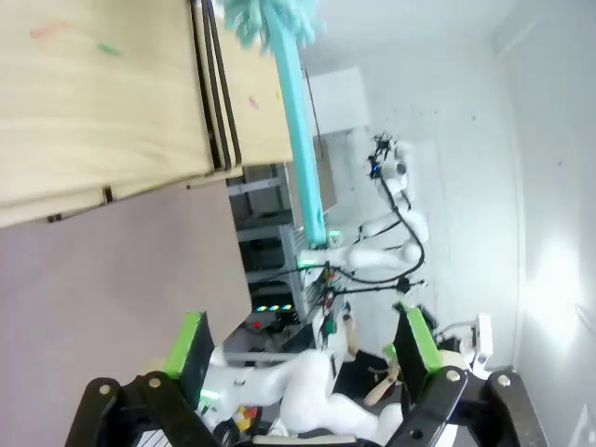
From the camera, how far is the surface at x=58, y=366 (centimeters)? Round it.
41 centimeters.
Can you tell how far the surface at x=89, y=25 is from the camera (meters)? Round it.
0.18 meters.
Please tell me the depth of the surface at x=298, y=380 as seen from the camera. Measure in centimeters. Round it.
85 centimeters.
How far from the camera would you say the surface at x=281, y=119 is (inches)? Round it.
21 inches.
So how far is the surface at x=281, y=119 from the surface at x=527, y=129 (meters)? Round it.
2.88 meters.
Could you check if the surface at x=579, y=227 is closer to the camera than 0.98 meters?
No.
